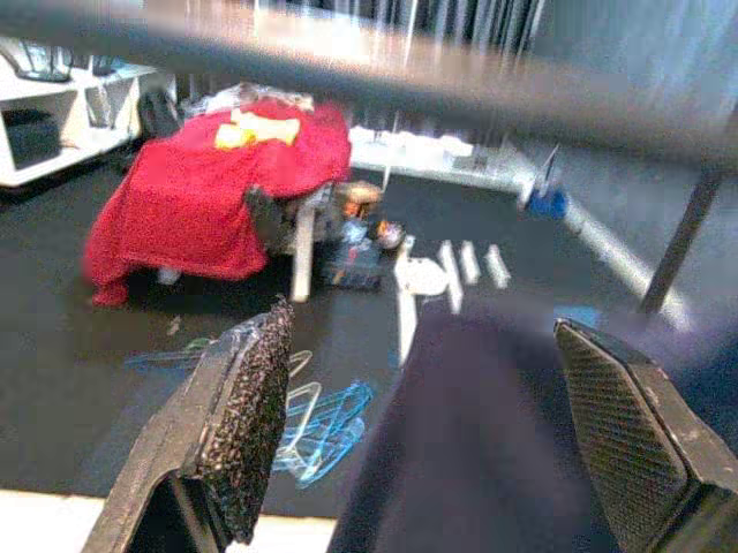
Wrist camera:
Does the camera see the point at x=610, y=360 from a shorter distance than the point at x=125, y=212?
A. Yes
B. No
A
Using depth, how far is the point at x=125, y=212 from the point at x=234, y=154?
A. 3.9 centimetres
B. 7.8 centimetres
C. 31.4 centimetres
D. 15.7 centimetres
C
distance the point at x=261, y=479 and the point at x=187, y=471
2.1 centimetres
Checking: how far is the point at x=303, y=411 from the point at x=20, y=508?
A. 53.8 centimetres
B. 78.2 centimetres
A
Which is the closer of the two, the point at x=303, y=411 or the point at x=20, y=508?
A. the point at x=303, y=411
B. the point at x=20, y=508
B
